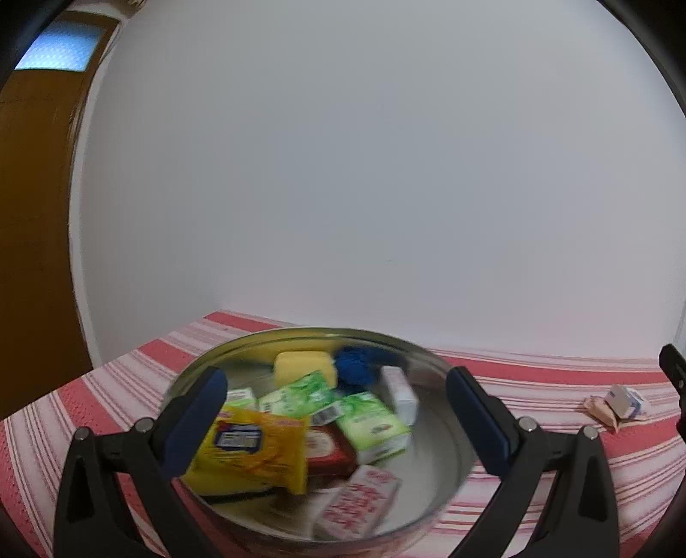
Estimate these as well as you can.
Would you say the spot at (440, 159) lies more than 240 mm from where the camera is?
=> yes
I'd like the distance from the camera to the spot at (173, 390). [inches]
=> The estimated depth of the spot at (173, 390) from the camera is 8.2 in.
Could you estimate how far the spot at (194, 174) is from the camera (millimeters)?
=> The range from the camera to the spot at (194, 174) is 526 mm.
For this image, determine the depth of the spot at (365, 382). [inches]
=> Looking through the camera, the spot at (365, 382) is about 12.6 in away.
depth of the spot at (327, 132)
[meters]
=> From the viewpoint of this photo, the spot at (327, 132) is 0.408 m away.
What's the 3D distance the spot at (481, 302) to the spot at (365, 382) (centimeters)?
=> Measured point to point, the spot at (481, 302) and the spot at (365, 382) are 25.1 cm apart.
